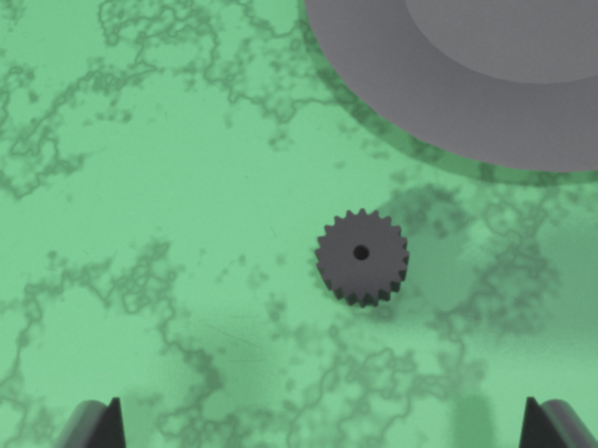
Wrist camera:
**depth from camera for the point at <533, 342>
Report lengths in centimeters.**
17.8 cm

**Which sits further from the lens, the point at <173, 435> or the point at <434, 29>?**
the point at <434, 29>

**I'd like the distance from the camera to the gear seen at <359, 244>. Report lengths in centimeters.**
17.8 cm

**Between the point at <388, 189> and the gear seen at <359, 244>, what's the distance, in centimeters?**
3.4 cm

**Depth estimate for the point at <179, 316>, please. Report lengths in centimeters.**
19.9 cm

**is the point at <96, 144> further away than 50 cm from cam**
no

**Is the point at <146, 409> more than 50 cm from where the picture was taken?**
no

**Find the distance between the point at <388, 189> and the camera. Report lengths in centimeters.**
20.2 cm

